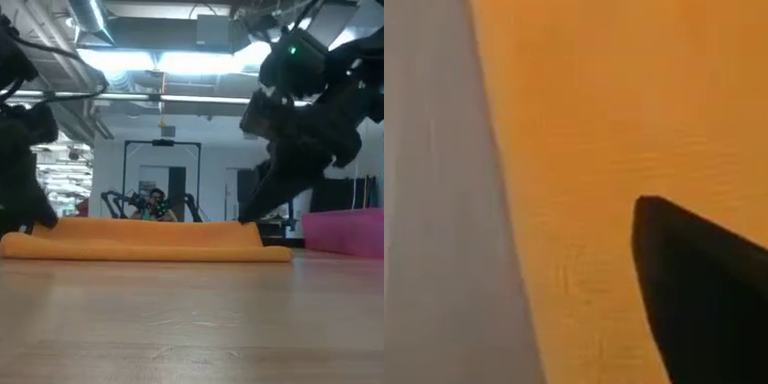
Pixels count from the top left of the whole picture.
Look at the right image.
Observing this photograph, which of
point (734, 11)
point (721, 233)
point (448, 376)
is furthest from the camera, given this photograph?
point (734, 11)

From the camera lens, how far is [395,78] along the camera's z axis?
16.8 centimetres

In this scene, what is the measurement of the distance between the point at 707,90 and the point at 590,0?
0.039 m

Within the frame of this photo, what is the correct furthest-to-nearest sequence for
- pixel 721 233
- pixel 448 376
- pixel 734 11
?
pixel 734 11, pixel 448 376, pixel 721 233

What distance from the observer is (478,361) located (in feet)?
0.495

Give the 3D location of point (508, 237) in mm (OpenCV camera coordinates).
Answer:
(-17, 11, 159)

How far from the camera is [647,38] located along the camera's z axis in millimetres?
174

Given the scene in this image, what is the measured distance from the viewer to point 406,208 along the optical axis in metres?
0.159

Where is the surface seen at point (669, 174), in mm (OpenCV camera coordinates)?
(22, -5, 164)

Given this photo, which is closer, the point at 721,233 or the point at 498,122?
the point at 721,233

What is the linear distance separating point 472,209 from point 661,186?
0.046 meters

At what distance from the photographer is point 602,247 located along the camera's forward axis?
15.9 cm

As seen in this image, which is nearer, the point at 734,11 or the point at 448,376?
the point at 448,376

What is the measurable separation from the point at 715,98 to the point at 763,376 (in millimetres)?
103

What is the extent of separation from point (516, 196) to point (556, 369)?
0.041 m

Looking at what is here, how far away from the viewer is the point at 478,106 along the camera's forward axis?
6.60 inches

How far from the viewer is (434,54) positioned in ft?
0.559

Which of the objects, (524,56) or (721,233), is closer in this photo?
(721,233)

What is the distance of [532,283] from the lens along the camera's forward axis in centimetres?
15.6

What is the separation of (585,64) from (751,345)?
0.105m

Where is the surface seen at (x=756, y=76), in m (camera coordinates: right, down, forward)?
(0.044, -0.029, 0.172)

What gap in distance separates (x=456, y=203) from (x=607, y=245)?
3.8cm

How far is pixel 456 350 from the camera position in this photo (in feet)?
0.495
